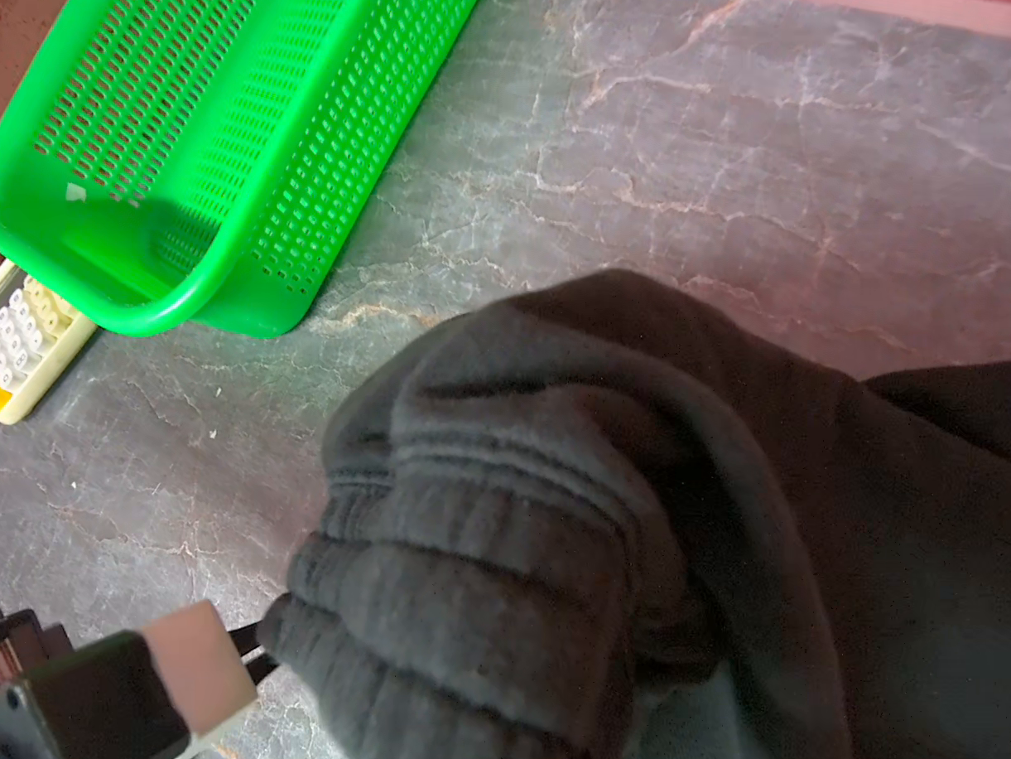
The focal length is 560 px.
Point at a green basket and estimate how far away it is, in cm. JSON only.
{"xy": [219, 95], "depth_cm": 46.2}
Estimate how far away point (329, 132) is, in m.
0.320
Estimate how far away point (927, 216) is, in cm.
26.6
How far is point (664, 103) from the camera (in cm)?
32.8
